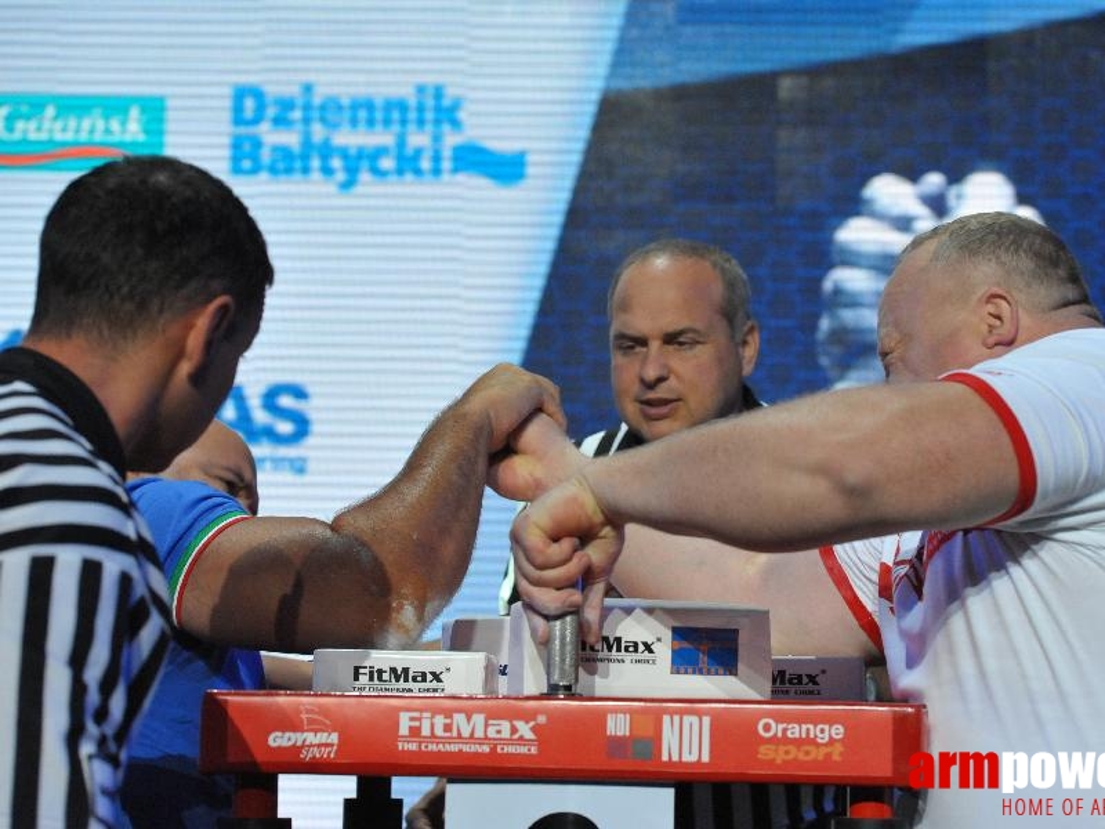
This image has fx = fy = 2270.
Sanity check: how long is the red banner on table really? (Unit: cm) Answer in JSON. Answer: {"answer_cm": 87}
